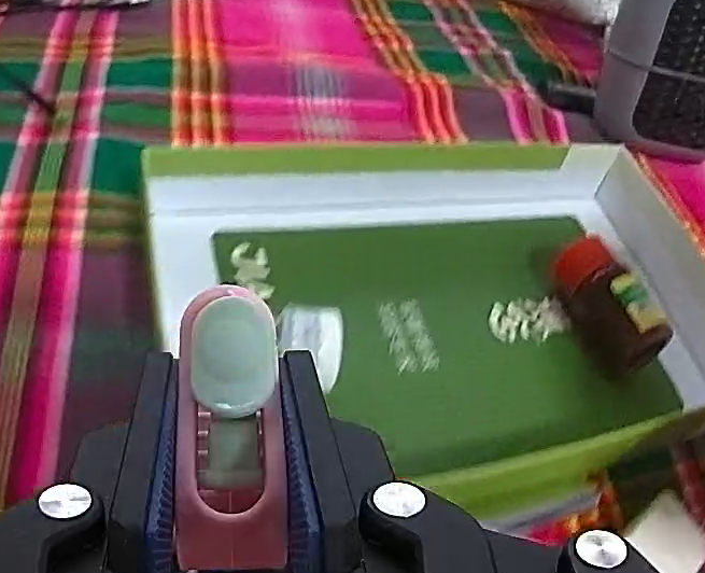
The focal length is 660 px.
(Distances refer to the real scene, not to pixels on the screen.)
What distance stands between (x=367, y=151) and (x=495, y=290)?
3.15 inches

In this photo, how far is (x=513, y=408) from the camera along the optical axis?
0.243 meters

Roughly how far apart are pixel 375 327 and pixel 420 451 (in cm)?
5.3

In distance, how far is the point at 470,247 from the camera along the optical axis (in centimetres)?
29.5

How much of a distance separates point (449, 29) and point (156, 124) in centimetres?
24.8

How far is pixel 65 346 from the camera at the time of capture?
21.5 centimetres

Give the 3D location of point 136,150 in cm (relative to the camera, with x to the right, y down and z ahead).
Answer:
(-9.8, -6.1, 28.5)

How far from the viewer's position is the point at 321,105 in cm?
34.1

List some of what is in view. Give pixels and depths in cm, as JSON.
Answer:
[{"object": "red lid", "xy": [586, 263], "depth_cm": 26.6}, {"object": "open green box", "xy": [631, 213], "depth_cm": 31.9}, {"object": "green book", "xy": [437, 332], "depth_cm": 25.8}, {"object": "white tape roll", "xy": [313, 332], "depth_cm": 21.1}]

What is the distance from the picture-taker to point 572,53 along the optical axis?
18.86 inches

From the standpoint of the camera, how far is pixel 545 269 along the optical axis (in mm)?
296

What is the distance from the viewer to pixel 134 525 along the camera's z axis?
0.072m

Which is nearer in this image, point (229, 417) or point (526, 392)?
point (229, 417)

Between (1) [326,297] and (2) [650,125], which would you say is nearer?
(1) [326,297]

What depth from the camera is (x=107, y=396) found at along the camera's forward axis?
207 millimetres

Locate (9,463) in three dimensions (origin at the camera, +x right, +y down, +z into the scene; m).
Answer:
(-0.104, 0.059, 0.182)

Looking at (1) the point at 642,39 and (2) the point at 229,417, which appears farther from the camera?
(1) the point at 642,39

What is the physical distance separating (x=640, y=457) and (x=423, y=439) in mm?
94
